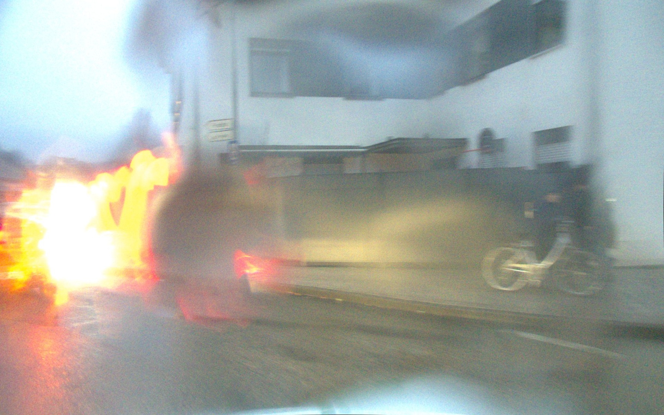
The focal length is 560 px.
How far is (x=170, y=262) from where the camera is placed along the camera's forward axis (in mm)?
14266

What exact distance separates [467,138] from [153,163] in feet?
79.5

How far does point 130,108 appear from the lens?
34.5 meters

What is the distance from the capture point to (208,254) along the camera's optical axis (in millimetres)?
16163

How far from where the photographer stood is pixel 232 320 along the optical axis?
7.84 m

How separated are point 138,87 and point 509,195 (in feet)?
93.8

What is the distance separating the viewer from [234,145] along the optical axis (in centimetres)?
1390

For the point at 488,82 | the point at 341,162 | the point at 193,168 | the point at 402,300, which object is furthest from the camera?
the point at 341,162

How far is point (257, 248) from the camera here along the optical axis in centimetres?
1407

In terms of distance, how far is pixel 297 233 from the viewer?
41.5ft

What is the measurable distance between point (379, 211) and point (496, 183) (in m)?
2.49

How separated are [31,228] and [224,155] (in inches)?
327

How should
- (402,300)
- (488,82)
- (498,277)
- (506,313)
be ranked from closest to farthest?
1. (506,313)
2. (402,300)
3. (498,277)
4. (488,82)

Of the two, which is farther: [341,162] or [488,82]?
[341,162]

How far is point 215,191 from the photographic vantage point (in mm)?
15396

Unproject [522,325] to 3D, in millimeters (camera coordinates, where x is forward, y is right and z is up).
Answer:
(7400, 2453, -1529)

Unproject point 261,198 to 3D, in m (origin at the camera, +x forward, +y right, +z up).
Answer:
(13.84, -1.88, 0.13)

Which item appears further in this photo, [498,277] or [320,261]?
[320,261]

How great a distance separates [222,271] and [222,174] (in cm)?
556

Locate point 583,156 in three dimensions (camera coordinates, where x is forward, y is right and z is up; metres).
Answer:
(11.84, 5.21, 0.96)

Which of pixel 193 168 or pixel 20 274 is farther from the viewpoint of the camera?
pixel 193 168

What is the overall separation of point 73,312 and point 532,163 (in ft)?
34.0

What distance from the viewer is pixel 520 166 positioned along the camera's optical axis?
11398 mm
